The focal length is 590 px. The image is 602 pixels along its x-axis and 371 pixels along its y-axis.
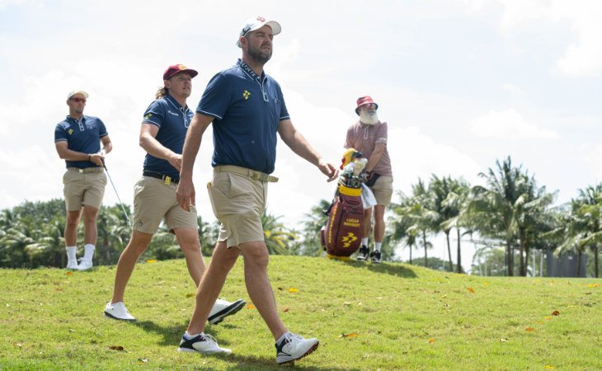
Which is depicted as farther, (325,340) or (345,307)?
(345,307)

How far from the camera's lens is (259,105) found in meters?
4.55

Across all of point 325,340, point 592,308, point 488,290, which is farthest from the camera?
point 488,290

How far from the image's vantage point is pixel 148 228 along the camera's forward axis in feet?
19.6

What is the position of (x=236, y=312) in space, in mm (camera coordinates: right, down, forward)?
(-685, 1348, 6246)

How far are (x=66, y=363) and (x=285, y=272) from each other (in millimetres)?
5541

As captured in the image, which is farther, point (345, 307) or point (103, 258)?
point (103, 258)

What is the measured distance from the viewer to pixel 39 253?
64.3m

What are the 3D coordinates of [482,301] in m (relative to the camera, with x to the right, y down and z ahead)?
(2.38, 1.52, 7.74)

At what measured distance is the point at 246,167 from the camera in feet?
14.5

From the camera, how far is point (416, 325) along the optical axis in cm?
625

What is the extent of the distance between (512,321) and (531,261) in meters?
55.8

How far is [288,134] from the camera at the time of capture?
5.02 meters

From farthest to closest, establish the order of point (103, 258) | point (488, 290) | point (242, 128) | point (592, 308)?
point (103, 258), point (488, 290), point (592, 308), point (242, 128)

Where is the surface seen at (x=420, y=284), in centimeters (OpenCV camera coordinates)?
(185, 154, 917)

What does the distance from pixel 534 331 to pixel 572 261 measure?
41718 mm

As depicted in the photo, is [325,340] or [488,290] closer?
[325,340]

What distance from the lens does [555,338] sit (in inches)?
224

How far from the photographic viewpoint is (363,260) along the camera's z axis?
10.8 m

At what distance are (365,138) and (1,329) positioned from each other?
6.74 m

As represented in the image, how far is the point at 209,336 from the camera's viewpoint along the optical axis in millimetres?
4801

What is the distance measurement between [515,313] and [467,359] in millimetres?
2351

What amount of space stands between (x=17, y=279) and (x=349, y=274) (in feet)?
16.8
